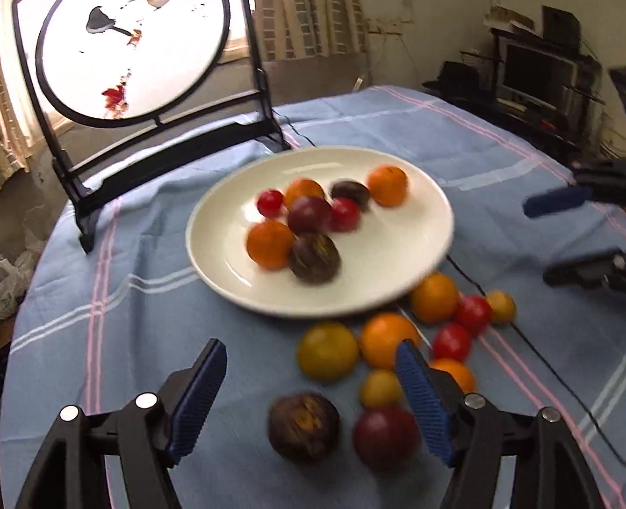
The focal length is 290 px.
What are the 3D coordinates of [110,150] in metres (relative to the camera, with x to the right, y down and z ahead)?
(-0.303, -0.161, 0.333)

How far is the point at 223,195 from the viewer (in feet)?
1.03

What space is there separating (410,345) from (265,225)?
0.16 meters

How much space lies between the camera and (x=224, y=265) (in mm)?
252

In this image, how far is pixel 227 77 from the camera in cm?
91.6

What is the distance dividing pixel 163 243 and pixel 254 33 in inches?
13.11

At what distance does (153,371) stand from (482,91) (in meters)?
1.49

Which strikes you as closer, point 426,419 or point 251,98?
point 426,419

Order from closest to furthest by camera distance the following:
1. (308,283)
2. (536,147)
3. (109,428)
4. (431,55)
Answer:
(109,428)
(308,283)
(536,147)
(431,55)

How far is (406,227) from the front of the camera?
0.896 feet

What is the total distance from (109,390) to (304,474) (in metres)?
0.17

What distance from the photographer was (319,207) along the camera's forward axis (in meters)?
0.25

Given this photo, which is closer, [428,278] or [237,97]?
[428,278]

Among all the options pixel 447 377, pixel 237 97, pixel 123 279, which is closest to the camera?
pixel 447 377

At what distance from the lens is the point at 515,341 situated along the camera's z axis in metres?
0.17

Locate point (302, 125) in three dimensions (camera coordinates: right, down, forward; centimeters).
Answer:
(-2.0, -26.0, 53.6)

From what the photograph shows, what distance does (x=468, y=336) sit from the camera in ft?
0.55

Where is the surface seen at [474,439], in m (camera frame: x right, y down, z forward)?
(0.042, 0.047, 0.054)

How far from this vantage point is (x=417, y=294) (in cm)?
19.1

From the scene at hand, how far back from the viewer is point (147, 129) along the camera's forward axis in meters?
0.35

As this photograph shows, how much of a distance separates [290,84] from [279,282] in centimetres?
107.2

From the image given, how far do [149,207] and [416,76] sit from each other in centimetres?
134.9

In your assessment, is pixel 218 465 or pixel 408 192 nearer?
pixel 218 465
